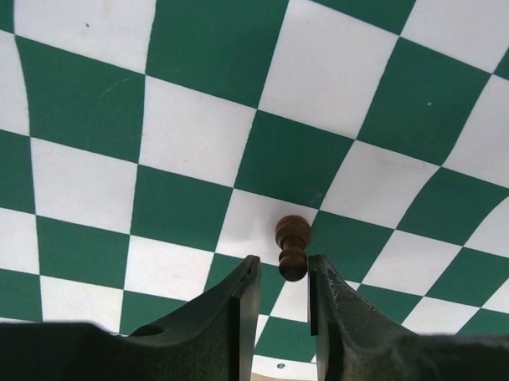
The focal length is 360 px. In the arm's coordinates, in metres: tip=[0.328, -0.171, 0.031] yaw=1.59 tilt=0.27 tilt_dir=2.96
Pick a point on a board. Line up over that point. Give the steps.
Board: at (316, 73)
Spot straight below the gripper: (289, 262)
Offset right in the picture ≈ 0.010 m
Offset up in the picture ≈ 0.073 m
Picture right, in the arm's axes = (cos(yaw), sin(yaw)) = (cos(1.59), sin(1.59)) = (-0.019, 1.000)
Picture up, in the arm's axes = (-sin(yaw), cos(yaw)) = (-1.000, -0.019)
Move = offset right × picture right + offset up × picture up = 0.010 × (-0.019, 1.000) + 0.073 × (-1.000, -0.019) = (-0.073, 0.009) m
Goal = tip + move = (0.328, -0.171) + (-0.073, 0.009) = (0.255, -0.162) m
Distance to move = √((-0.073)² + 0.009²) = 0.074 m
Lined up before moving (within 0.02 m)? 0.074 ≥ 0.02, so no
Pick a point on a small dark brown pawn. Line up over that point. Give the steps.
Small dark brown pawn: at (292, 247)
Spot straight below the gripper: (289, 262)
Offset right in the picture ≈ 0.001 m
Offset up in the picture ≈ 0.006 m
Picture right, in the arm's axes = (cos(yaw), sin(yaw)) = (cos(1.59), sin(1.59)) = (-0.019, 1.000)
Picture up, in the arm's axes = (-sin(yaw), cos(yaw)) = (-1.000, -0.019)
Move = offset right × picture right + offset up × picture up = 0.001 × (-0.019, 1.000) + 0.006 × (-1.000, -0.019) = (-0.006, 0.001) m
Goal = tip + move = (0.328, -0.171) + (-0.006, 0.001) = (0.322, -0.170) m
Distance to move = √((-0.006)² + 0.001²) = 0.006 m
Lined up before moving (within 0.02 m)? 0.006 < 0.02, so yes
